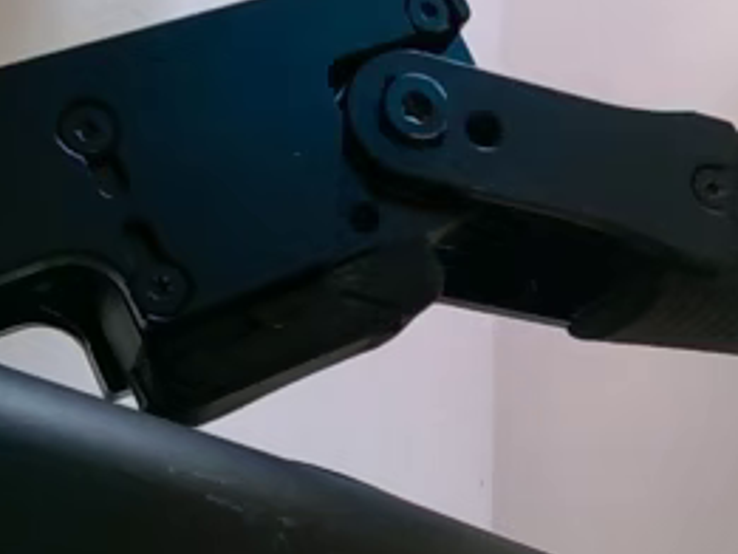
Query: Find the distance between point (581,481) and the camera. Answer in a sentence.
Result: The depth is 78.5cm.
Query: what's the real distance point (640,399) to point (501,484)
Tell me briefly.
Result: approx 11.9cm
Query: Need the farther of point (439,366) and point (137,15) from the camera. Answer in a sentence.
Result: Point (439,366) is farther.
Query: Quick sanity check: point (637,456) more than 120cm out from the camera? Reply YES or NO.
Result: NO
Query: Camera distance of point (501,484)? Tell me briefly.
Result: Roughly 79.3cm.
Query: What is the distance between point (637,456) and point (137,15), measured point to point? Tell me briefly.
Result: Approximately 54.4cm.
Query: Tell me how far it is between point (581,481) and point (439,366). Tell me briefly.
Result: About 22.7cm, straight-line.
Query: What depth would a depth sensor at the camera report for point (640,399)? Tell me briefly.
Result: 80.2cm, roughly.
